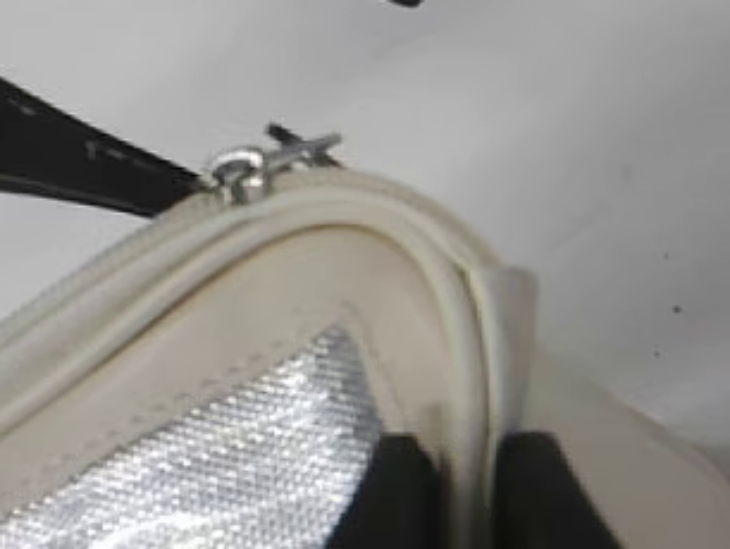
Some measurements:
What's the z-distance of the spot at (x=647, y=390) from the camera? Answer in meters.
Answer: Depth: 0.211 meters.
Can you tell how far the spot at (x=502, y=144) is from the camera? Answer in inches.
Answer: The camera is 9.8 inches from the spot at (x=502, y=144).
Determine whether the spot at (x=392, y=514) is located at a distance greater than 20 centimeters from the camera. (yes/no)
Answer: No
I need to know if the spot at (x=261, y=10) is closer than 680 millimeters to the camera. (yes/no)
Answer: Yes
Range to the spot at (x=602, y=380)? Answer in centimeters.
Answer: Somewhere near 21.6 centimeters.
